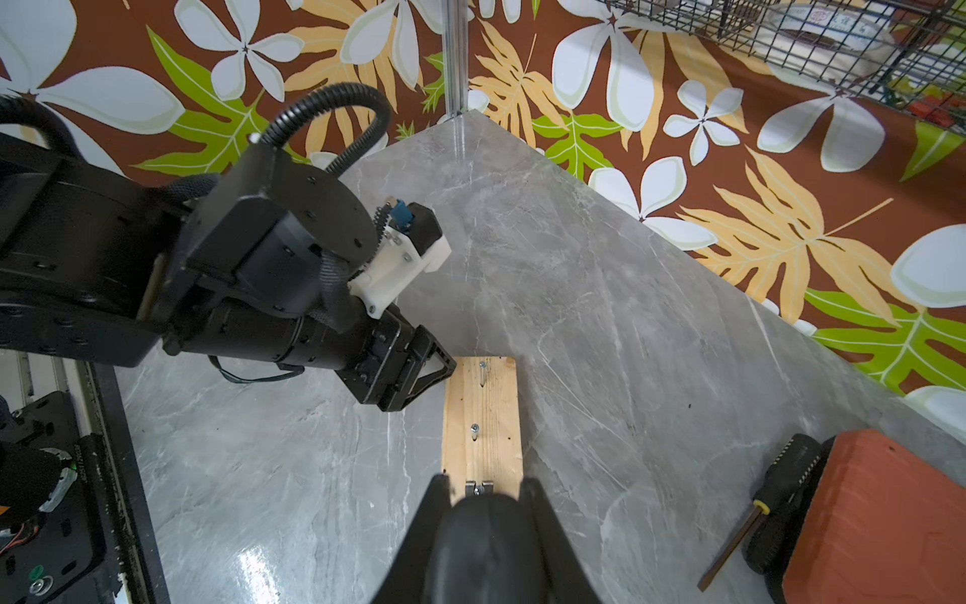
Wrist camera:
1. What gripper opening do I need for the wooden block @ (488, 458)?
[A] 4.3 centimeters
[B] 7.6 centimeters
[B] 7.6 centimeters
